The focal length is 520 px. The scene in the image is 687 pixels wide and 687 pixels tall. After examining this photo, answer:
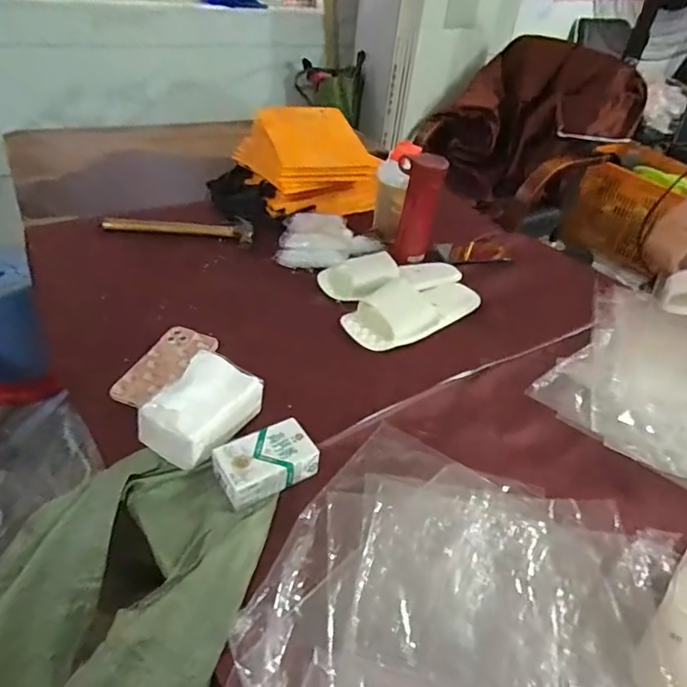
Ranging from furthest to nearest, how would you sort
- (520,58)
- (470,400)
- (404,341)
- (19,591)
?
(520,58)
(404,341)
(470,400)
(19,591)

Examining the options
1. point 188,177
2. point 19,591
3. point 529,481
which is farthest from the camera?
point 188,177

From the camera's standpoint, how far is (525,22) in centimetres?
215.0

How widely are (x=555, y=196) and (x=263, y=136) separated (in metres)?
1.07

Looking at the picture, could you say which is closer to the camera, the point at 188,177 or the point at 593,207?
the point at 188,177

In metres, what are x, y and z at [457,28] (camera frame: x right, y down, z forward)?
(0.380, -1.051, 1.738)

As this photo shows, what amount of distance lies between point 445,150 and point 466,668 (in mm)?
1706

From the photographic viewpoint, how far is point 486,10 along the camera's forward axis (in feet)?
5.93

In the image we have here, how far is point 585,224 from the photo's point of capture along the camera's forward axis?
2285mm

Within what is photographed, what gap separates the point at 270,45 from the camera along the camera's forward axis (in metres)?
1.85

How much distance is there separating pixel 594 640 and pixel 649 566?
0.344 feet

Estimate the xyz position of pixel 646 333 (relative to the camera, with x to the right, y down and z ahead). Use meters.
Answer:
(0.483, -0.016, 0.833)

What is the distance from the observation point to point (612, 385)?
71.2 centimetres

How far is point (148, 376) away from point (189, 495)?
19.5 centimetres

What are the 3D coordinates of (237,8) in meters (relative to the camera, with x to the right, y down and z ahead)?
(-0.357, -1.124, 1.750)

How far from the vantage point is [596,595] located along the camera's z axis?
535mm

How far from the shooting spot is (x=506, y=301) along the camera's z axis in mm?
929

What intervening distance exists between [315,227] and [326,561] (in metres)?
0.64

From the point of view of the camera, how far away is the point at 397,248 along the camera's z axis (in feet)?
3.35

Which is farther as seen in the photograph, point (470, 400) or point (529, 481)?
point (470, 400)

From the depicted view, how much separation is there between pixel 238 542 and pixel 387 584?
0.15 meters

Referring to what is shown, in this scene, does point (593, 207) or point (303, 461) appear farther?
point (593, 207)

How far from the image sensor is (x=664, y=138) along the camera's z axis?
93.47 inches
